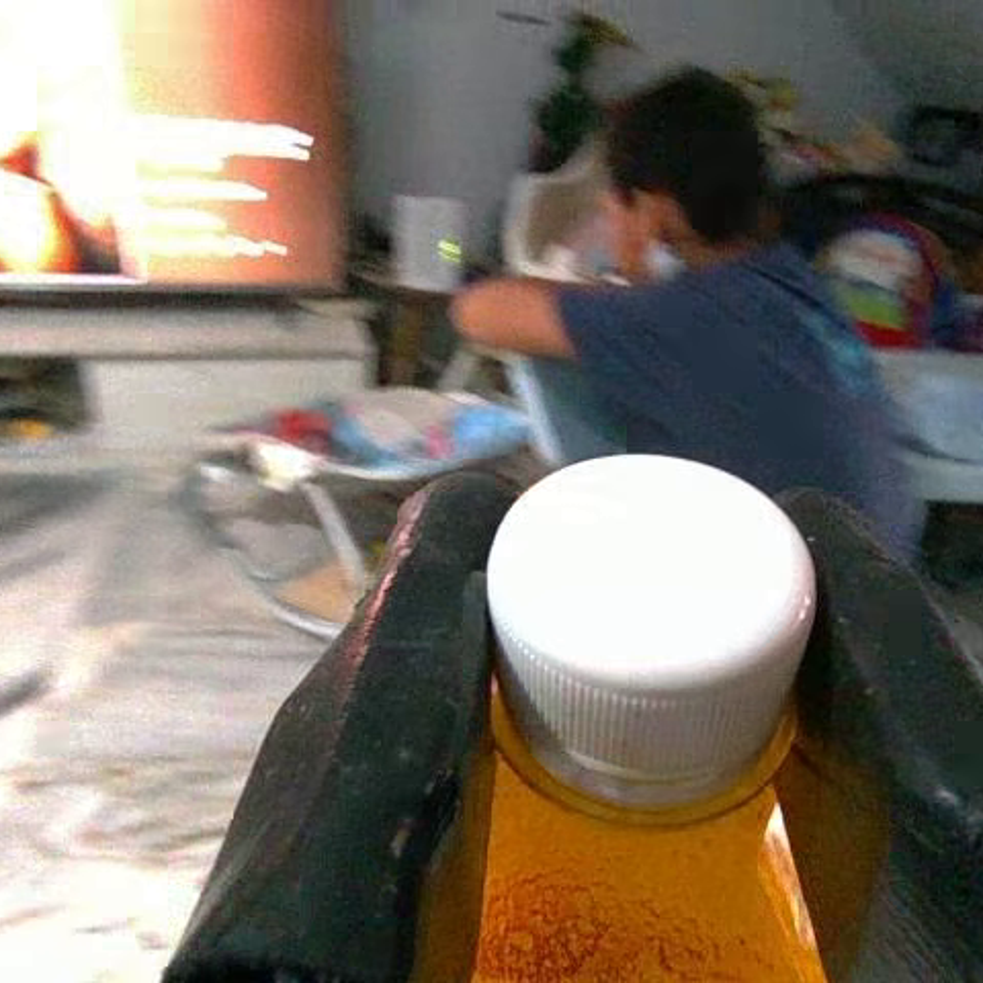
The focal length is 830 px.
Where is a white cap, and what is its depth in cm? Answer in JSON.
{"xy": [654, 584], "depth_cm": 6.7}
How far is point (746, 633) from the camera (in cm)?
6.4
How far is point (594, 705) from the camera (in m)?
0.063
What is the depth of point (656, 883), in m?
0.078
